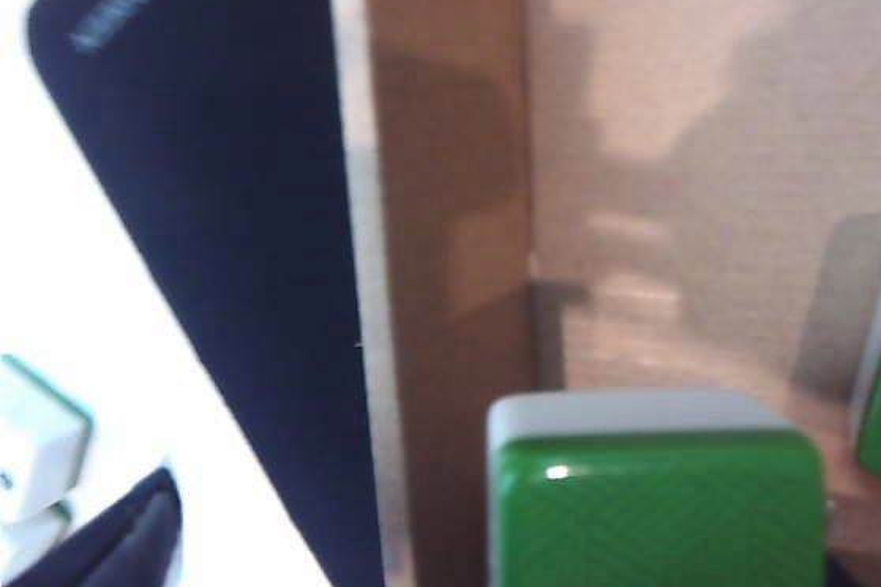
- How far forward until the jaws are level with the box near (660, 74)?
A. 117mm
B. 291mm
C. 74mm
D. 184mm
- C.
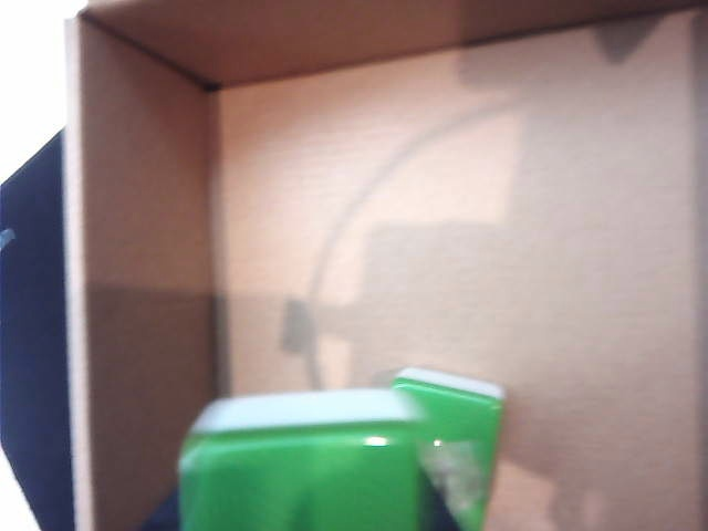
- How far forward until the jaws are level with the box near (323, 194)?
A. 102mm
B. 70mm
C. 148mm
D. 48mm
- A.
